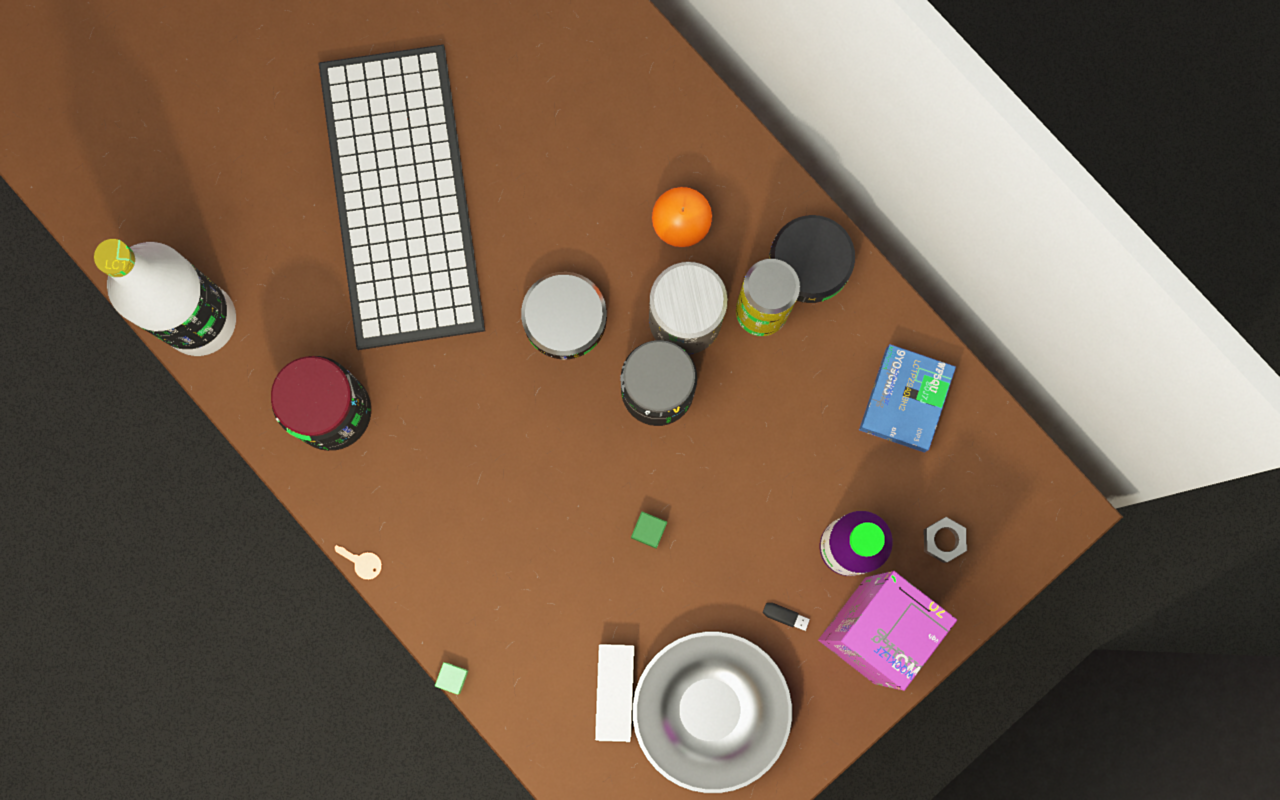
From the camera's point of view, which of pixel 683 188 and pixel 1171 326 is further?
pixel 683 188

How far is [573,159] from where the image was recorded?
1.809 m

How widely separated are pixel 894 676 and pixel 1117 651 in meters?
0.820

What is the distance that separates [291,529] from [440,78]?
2.711 feet

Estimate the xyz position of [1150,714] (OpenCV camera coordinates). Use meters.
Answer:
(0.546, 0.336, 1.884)

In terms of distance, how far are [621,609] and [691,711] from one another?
12.1cm

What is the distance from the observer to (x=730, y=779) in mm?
1698

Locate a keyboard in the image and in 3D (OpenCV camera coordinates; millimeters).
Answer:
[401, 197], at (-242, -206, 1789)

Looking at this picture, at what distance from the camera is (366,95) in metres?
1.802

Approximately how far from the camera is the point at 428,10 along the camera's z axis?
1.829 meters

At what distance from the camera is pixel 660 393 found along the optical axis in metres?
1.671

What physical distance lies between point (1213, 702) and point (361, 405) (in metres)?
0.888

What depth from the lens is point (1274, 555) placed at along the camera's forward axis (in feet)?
7.883

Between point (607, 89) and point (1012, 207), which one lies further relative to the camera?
point (607, 89)

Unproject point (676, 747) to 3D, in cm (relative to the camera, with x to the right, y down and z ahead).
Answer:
(3.6, 34.0, 172.2)

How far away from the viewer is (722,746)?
1728 millimetres

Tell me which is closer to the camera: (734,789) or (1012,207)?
(1012,207)

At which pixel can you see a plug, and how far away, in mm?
[785, 616], 1742 mm

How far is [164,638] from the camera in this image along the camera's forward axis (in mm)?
2380
